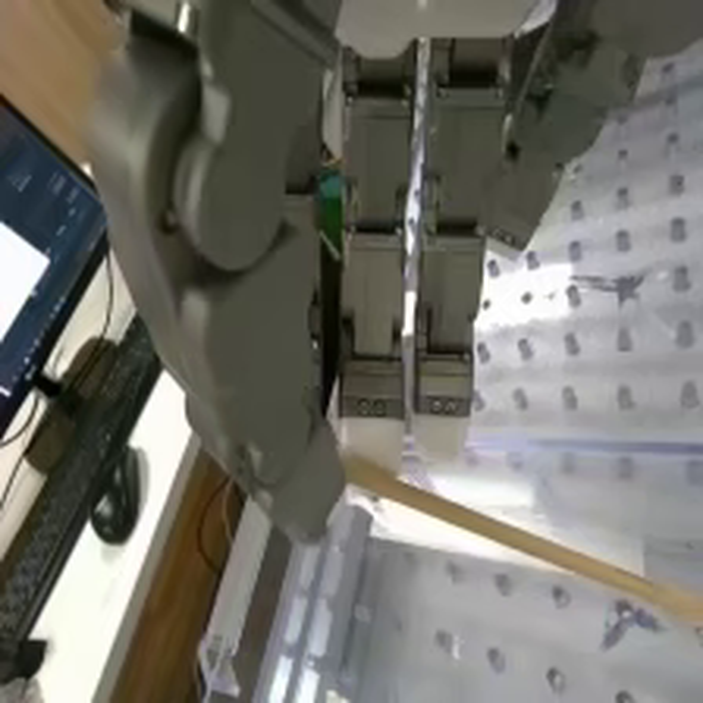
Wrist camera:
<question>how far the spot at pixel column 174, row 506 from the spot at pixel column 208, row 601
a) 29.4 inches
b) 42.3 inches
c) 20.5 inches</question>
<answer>b</answer>
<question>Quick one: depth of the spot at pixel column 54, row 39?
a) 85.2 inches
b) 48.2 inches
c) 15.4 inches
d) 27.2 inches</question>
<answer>a</answer>
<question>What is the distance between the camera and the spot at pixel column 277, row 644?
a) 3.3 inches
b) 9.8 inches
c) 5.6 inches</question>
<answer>b</answer>
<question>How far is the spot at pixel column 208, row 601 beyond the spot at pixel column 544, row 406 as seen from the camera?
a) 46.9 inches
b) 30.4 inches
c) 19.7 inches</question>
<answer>a</answer>
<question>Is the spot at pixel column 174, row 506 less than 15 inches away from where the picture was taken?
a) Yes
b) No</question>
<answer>b</answer>
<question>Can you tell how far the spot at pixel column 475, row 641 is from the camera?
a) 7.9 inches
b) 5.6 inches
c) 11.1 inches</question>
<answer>a</answer>
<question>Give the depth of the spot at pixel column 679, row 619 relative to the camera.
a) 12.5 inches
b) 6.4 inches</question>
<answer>b</answer>
